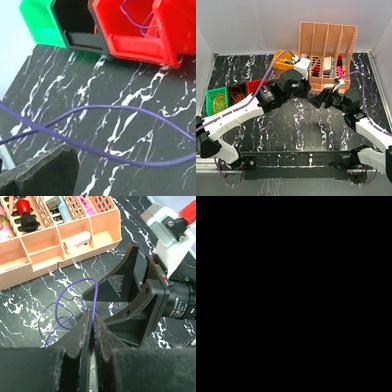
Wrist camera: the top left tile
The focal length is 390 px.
whether pixel <84, 44> is farther from the viewer than pixel <108, 150>
Yes or no?
=> yes
what is distance between pixel <24, 57> and pixel <145, 71>
[m] Reply in plain English.
=> Best guess: 0.381 m.
From this vantage point, how far off is pixel <24, 57>, in m? Reply in plain English.
=> About 0.809 m.
dist pixel <14, 108> to pixel <104, 44>, in m? Reply in plain English.
=> Straight line: 0.306 m.
